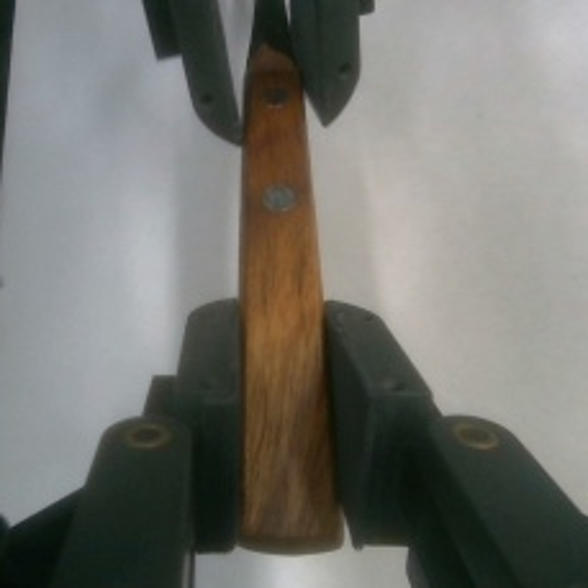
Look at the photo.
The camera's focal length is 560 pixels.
(1) Judging by the image, how wide do you think the wooden handle is in centimeters?
Solution: 1.2
(2) From where this photo was taken, how far away is the wooden handle in centimeters?
Solution: 7.4
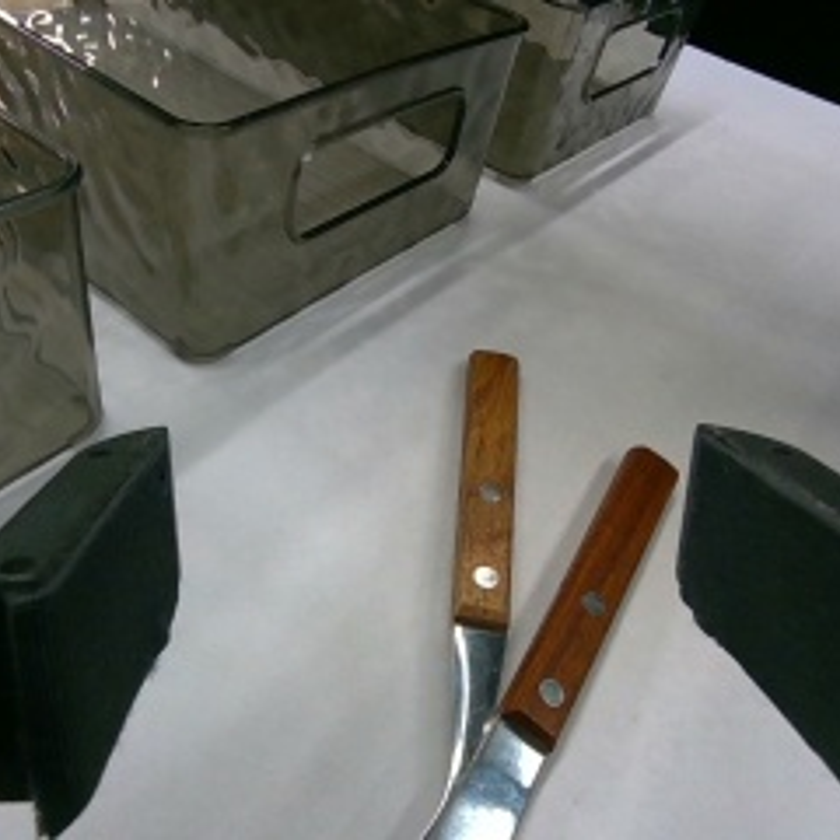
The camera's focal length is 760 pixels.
(3) From where this photo was taken, how far away is the wooden handle near 565,652 in centimeters?
Solution: 17.0
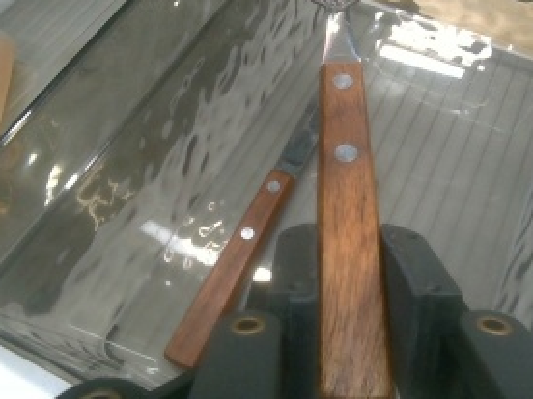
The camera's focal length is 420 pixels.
(4) From where this photo was taken, how far away is the wooden handle near 219,293 in centimeters?
Solution: 18.0
